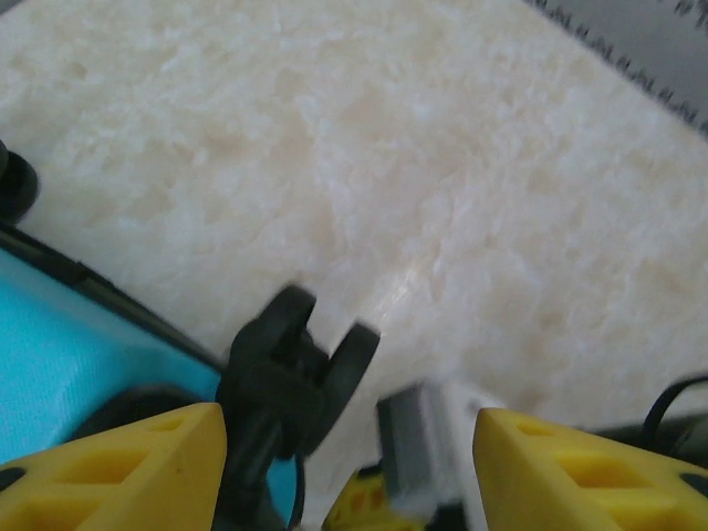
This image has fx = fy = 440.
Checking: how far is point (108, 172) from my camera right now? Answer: 0.349 m
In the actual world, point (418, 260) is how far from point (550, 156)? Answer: 0.172 m
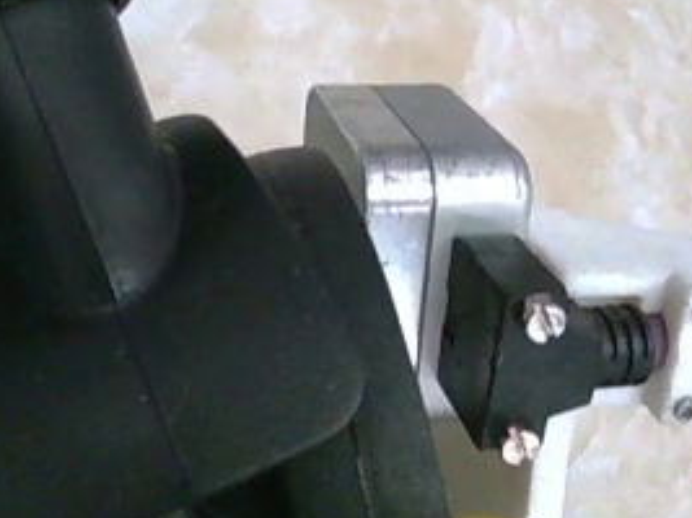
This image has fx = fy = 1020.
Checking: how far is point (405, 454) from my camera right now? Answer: 0.082 m
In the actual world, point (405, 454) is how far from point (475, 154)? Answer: 0.059 m
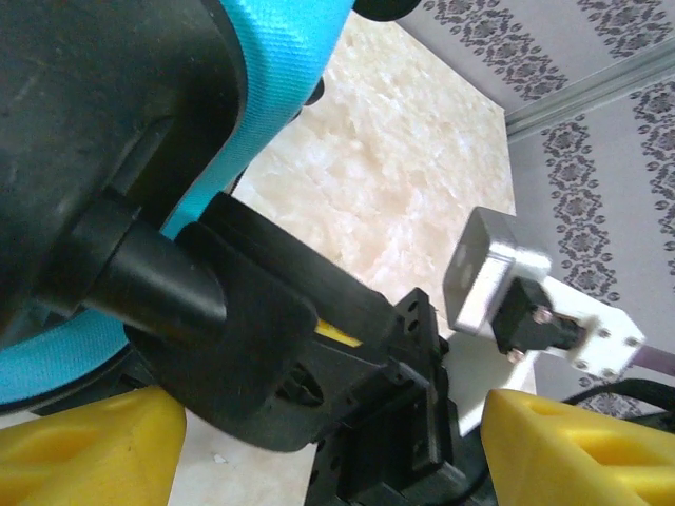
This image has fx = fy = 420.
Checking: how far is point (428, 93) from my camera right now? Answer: 0.565 m
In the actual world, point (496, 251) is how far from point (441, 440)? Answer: 0.072 m
